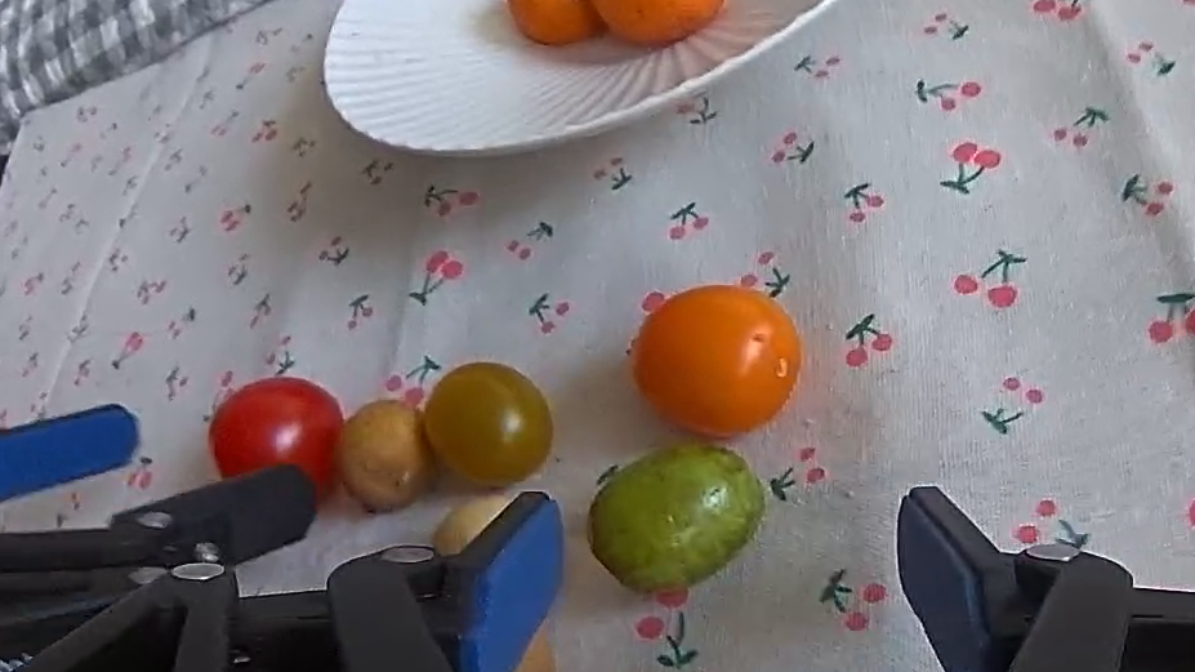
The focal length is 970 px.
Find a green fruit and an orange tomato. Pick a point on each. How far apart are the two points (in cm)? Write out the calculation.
Green fruit: pixel (677, 513), depth: about 17.9 cm
Orange tomato: pixel (716, 359), depth: about 19.7 cm
Difference in the image plane: about 2.9 cm
Depth difference = 19.7 - 17.9 = 1.8 cm
Total distance = sqrt(difference in the image plane^2 + depth difference^2) = sqrt(2.9^2 + 1.8^2) = 3.4 cm
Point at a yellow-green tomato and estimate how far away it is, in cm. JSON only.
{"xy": [490, 423], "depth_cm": 20.9}
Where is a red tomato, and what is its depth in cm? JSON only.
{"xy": [277, 430], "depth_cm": 22.2}
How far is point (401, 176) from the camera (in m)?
0.308
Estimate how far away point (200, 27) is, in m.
0.450
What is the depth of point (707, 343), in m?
0.198
